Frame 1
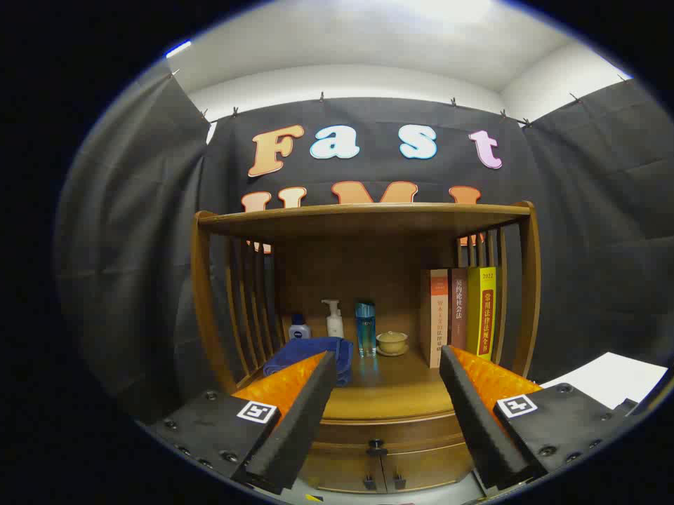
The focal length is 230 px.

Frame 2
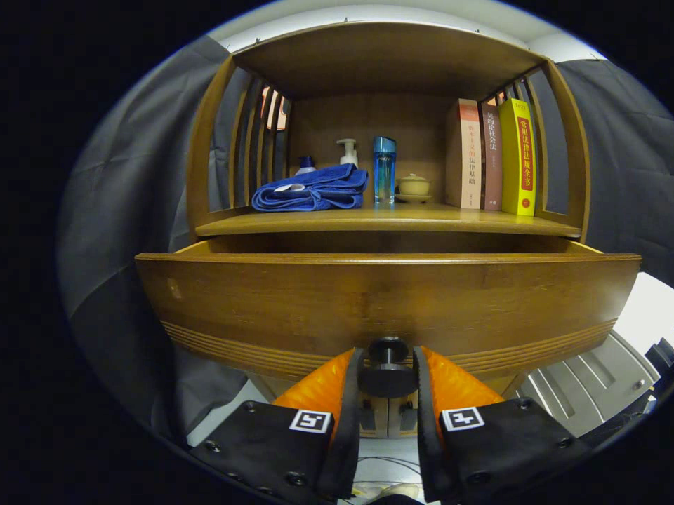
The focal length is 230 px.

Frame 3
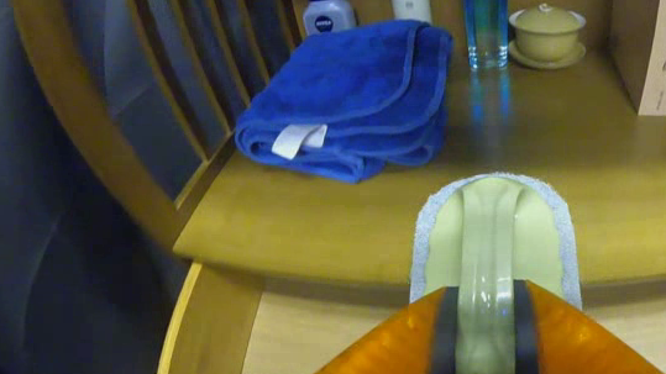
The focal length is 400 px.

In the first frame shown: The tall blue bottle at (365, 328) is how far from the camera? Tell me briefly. 23.0 inches, roughly.
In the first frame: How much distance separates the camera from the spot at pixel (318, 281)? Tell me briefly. 26.4 inches from the camera.
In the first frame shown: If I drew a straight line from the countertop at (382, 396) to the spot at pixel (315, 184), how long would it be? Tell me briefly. Just about 36.4 inches.
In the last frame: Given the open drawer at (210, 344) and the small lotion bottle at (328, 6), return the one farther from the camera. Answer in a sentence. The small lotion bottle lies farther out.
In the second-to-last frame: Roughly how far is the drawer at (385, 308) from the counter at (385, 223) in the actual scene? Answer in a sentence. My estimate is 4.9 inches.
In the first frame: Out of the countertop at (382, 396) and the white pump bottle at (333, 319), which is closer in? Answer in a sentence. That would be the countertop.
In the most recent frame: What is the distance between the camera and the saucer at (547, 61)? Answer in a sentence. It's roughly 14.4 inches from the lens.
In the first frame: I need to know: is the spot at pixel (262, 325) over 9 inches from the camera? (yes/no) Yes
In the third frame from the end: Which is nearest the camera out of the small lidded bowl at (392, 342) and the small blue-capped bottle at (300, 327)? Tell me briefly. Closer: the small lidded bowl
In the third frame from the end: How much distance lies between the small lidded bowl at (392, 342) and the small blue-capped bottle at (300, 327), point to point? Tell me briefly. Just about 10.3 inches.
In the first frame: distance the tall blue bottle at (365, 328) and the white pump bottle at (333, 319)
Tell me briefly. Estimated: 3.7 inches.
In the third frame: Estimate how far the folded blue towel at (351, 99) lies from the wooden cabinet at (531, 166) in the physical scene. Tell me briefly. ~6.3 inches
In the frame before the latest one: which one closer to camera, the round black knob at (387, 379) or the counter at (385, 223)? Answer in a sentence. The closer one is the round black knob.
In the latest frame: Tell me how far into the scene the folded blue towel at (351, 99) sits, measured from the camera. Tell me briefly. About 12.8 inches.
